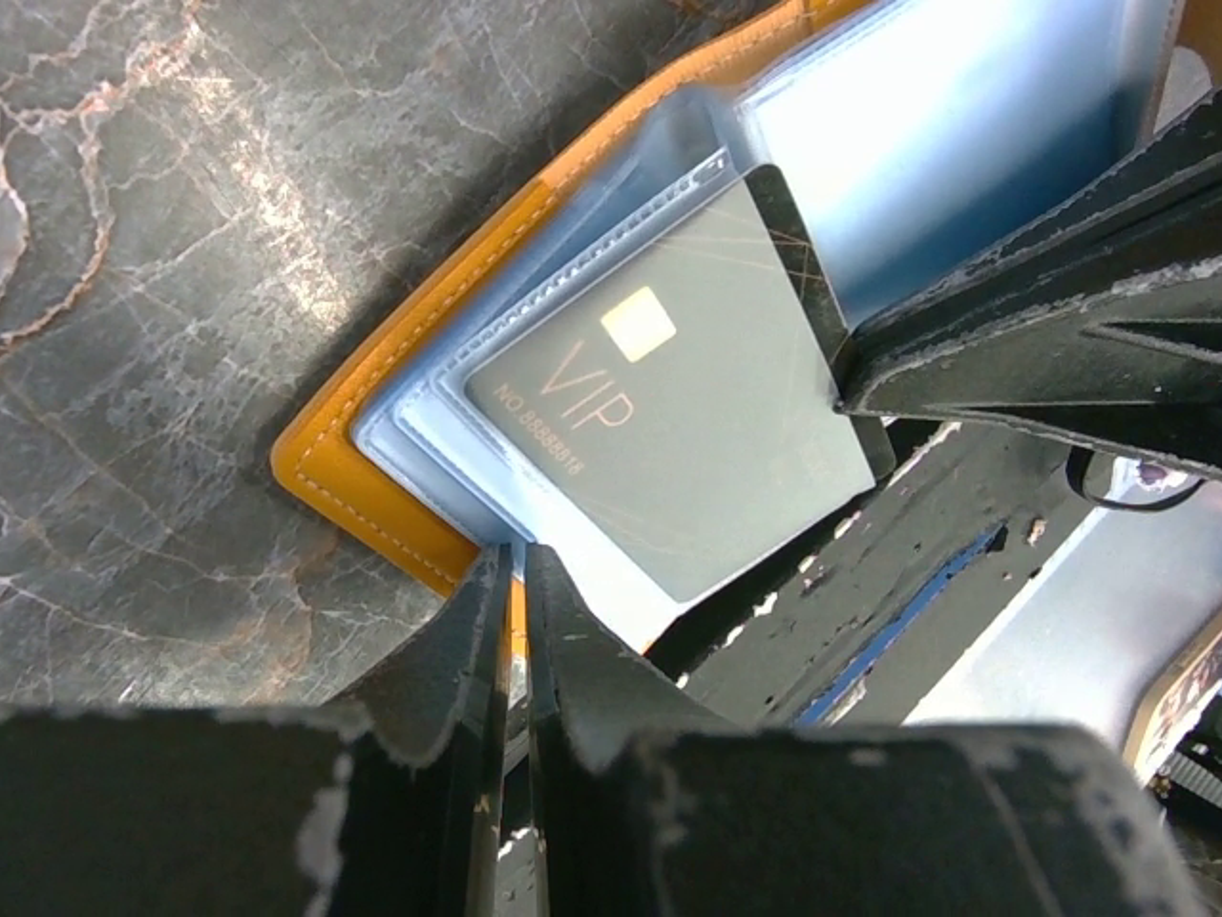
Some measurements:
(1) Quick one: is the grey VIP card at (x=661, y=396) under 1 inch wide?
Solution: no
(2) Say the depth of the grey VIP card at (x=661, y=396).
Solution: 131 millimeters
